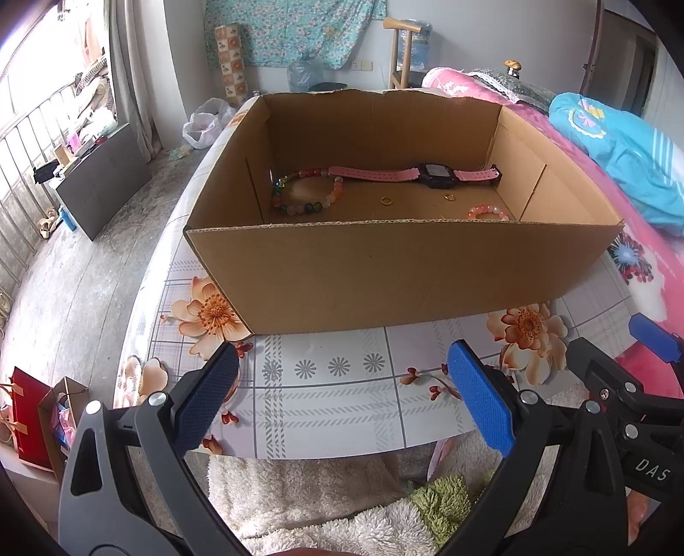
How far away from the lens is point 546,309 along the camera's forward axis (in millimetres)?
199

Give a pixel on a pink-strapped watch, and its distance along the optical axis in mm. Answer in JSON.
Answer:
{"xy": [434, 175], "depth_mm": 289}

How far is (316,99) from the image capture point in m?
0.237

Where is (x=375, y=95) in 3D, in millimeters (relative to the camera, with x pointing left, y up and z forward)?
(-34, 193, 239)

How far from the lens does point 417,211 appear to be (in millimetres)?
273

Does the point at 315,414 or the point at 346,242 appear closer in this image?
the point at 346,242

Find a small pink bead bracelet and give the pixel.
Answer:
(487,209)

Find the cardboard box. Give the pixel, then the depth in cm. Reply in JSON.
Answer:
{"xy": [402, 273], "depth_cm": 13.4}

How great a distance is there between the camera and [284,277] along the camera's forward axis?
0.129 meters

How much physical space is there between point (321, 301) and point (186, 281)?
5.93 inches

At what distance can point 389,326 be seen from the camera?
19.7cm

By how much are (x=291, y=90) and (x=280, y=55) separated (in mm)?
335

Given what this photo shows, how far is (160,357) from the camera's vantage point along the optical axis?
17.0cm

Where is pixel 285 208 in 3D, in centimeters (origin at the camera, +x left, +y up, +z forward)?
(6.2, 6.7, 26.8)

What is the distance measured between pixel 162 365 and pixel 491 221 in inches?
9.63

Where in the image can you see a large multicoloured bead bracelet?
(305, 192)

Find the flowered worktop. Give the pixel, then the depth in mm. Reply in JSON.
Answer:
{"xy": [324, 397], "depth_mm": 165}

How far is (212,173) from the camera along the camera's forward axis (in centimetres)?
12.9

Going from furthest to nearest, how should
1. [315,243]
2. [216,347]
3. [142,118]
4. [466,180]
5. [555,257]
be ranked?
1. [142,118]
2. [466,180]
3. [216,347]
4. [555,257]
5. [315,243]

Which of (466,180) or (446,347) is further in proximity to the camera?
(466,180)

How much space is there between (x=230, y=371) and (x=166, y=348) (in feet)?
0.427

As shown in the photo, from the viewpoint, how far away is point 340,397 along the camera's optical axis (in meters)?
0.165
